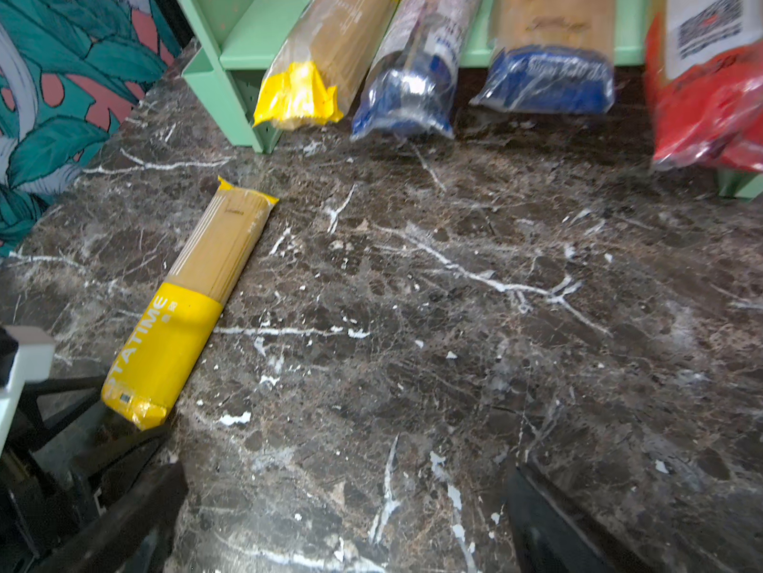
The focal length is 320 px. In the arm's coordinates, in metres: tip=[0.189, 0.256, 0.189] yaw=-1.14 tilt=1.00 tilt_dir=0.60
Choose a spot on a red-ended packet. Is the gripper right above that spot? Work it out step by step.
Red-ended packet: pixel (720, 48)
Where the gripper would land: (398, 486)
Error right in the image ≈ 0.191 m
Error up in the image ≈ 0.178 m
Image right, in the arm's axes = (cos(yaw), sin(yaw)) = (cos(-1.14), sin(-1.14)) = (0.418, -0.909)
Image up, in the arm's axes = (-sin(yaw), cos(yaw)) = (0.909, 0.418)
Move = error right * image right + error up * image up = 0.191 * (0.418, -0.909) + 0.178 * (0.909, 0.418) = (0.242, -0.099) m
Goal = tip + move = (0.189, 0.256) + (0.242, -0.099) = (0.431, 0.157) m
Length of the move = sqrt(0.242^2 + (-0.099)^2) = 0.261 m
Lined up (within 0.02 m)? 0.261 >= 0.02, so no
